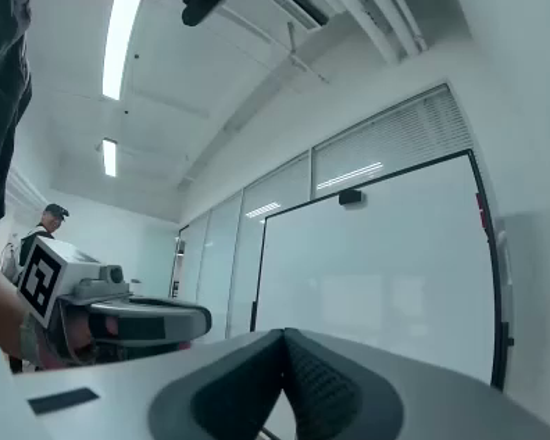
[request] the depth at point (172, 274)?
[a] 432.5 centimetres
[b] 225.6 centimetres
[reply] a
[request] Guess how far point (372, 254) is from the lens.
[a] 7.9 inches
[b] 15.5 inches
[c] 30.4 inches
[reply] c
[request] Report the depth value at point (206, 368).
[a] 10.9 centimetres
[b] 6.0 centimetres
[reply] b
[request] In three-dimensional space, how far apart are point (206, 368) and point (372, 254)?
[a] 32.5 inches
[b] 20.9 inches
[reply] a
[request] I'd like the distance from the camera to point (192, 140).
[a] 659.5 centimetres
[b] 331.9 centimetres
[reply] b
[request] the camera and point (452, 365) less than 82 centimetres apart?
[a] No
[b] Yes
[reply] b
